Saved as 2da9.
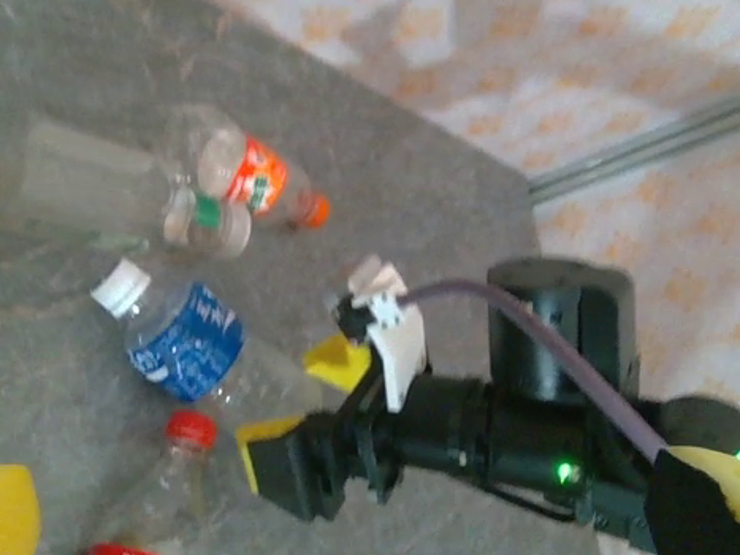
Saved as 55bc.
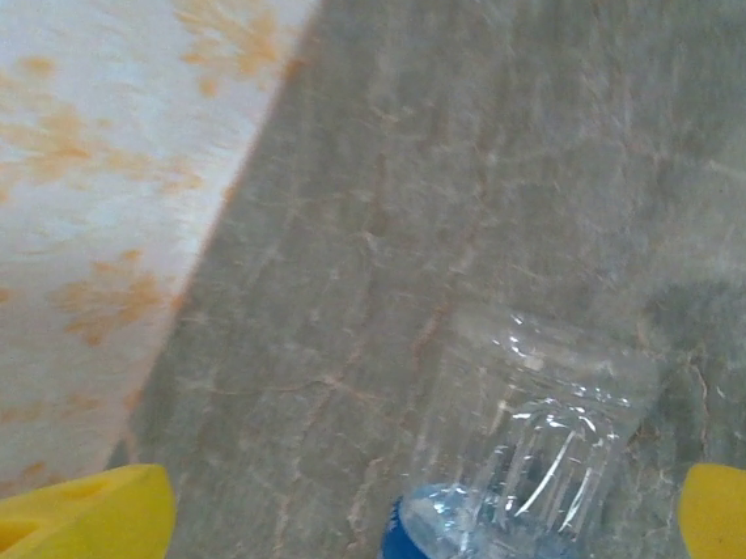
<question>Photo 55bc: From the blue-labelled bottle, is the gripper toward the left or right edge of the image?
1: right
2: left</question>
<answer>2</answer>
